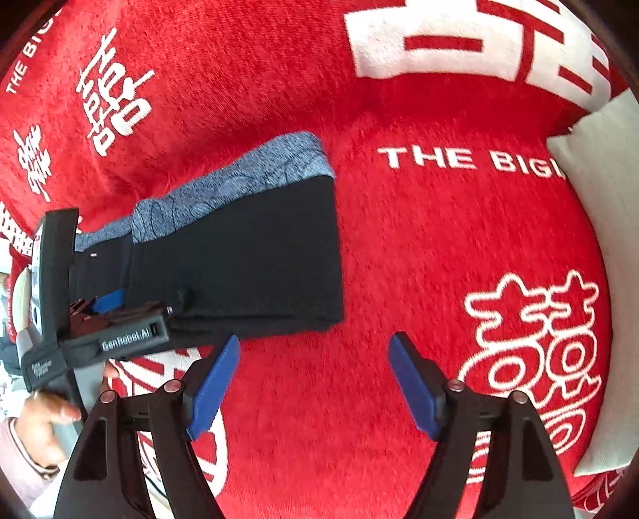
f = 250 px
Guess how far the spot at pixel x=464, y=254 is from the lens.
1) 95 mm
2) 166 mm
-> 2)
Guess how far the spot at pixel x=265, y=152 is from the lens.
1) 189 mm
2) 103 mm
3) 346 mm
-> 1)
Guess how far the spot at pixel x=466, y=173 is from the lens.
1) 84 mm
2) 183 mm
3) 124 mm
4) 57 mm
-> 2)
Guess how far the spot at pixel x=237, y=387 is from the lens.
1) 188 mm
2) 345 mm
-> 1)
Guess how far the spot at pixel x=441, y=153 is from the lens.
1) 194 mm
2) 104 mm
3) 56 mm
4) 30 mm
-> 1)
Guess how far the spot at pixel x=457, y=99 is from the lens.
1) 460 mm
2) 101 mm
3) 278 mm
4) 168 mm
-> 4)
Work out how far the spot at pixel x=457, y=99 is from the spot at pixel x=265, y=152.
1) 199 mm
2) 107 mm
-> 1)
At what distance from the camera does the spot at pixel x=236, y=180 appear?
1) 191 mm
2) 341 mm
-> 1)
